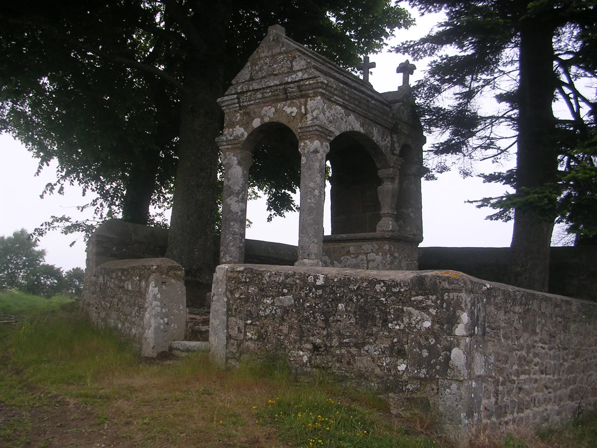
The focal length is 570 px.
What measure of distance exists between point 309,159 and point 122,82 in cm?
537

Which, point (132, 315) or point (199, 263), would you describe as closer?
point (132, 315)

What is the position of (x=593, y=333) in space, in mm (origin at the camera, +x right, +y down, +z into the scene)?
(4299, 1590, 8344)

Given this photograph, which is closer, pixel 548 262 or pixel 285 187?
pixel 548 262

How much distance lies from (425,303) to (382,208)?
481 centimetres

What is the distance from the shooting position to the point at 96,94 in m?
11.0

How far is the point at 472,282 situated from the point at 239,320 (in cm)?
253

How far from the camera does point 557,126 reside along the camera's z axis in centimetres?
926

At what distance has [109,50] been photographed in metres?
11.0

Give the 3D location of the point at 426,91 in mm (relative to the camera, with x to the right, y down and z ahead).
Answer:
(2325, -2410, 10422)

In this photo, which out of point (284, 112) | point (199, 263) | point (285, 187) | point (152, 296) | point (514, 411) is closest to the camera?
point (514, 411)

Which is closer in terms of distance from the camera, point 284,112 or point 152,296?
point 152,296

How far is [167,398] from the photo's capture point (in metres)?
5.38

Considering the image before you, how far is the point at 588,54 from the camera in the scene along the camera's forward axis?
9031 millimetres

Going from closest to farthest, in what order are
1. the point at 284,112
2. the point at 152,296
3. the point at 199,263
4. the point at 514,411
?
the point at 514,411, the point at 152,296, the point at 284,112, the point at 199,263

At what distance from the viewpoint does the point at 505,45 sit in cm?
975

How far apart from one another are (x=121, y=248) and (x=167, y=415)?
5659 mm

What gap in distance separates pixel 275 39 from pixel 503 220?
4748 millimetres

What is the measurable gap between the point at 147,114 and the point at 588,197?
326 inches

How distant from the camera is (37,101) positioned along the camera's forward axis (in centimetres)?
1134

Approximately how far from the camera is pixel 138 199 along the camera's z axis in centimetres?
1289

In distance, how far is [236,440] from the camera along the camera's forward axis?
4.53 meters

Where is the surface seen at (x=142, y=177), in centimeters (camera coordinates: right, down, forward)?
(-352, -105, 1298)
